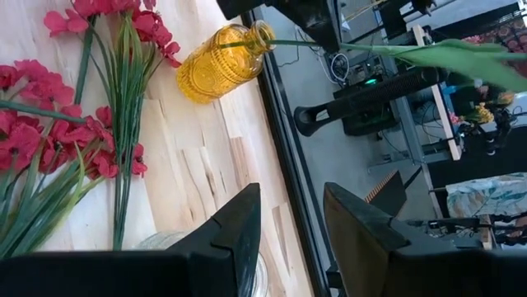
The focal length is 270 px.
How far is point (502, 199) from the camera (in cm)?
427.9
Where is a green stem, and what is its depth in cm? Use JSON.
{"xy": [11, 106], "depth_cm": 19.6}
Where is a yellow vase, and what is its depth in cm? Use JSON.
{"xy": [216, 68], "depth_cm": 29.9}
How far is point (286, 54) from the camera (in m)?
2.251
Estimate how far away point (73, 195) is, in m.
0.222
